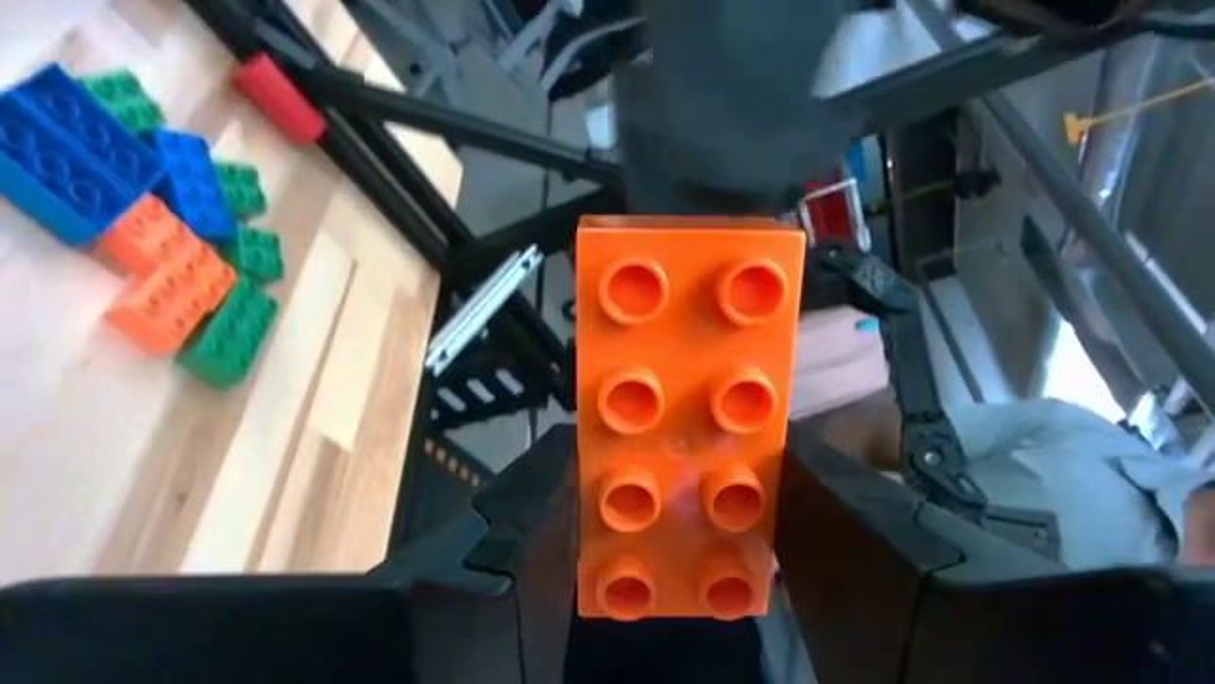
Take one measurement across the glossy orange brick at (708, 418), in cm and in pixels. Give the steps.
Actual size ≈ 3.3 cm
Opposite edges: (578, 418), (786, 418)
Size in the image = 786 − 578 = 208 px
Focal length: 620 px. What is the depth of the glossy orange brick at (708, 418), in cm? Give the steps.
Depth = focal length × actual size / size in the image = 620 × 3.3 / 208 = 9.8 cm
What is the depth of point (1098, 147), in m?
2.953
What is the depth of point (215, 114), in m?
0.412
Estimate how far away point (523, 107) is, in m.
2.509
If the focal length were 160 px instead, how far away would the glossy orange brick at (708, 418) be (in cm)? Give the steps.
Depth = focal length × actual size / size in the image = 160 × 3.3 / 208 = 2.5 cm
